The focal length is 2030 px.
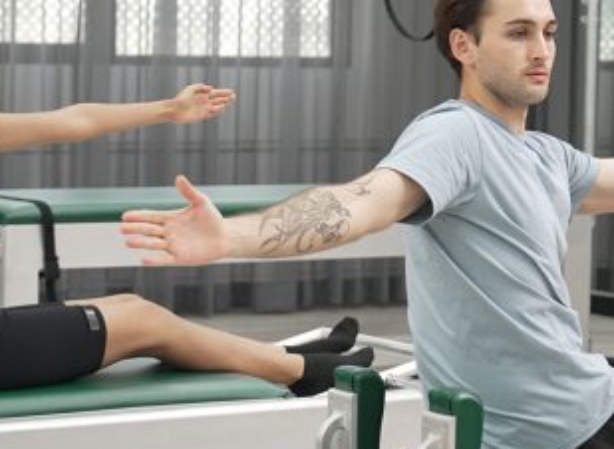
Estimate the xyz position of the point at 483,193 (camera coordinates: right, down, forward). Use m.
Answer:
(0.22, -0.04, 2.52)

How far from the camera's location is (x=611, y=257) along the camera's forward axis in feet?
24.2

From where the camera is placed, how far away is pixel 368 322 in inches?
274

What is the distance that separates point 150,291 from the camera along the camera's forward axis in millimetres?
6828

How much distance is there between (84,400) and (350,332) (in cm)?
77

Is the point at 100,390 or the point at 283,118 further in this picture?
the point at 283,118

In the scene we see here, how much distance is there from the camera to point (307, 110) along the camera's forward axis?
7.13 m

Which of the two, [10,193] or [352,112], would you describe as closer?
[10,193]

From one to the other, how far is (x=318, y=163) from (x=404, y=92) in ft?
1.48

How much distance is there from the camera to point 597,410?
2603 mm

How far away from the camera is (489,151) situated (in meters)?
2.52

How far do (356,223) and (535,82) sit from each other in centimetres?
45

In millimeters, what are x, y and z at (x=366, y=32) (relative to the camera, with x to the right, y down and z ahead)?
(213, -686, 7234)

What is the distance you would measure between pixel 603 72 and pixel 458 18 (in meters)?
4.79

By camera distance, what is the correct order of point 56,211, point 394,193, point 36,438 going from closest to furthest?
point 394,193
point 36,438
point 56,211

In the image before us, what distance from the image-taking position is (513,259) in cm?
255

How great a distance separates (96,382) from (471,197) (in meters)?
1.17

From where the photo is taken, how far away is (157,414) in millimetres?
3313

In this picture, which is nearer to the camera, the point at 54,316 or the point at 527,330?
the point at 527,330

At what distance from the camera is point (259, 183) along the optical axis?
704 cm

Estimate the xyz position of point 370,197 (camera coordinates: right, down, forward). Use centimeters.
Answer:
(7, -3, 230)

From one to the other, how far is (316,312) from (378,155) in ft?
2.12

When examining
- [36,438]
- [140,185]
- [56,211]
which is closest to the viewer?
[36,438]
